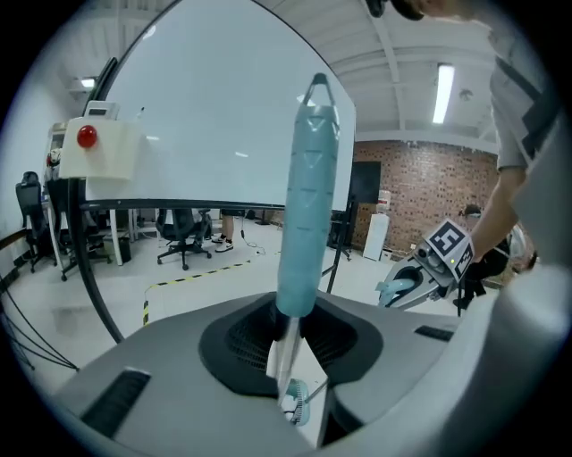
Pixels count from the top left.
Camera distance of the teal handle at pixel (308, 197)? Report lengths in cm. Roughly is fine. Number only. 6
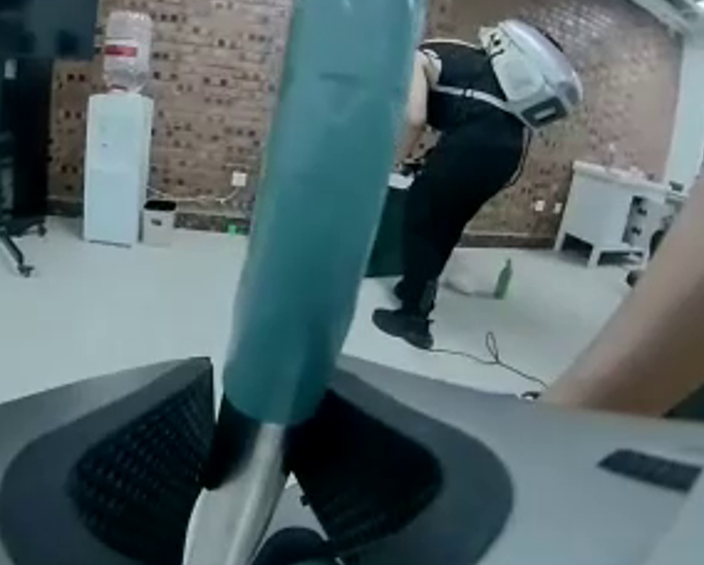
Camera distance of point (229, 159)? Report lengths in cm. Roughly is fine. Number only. 219
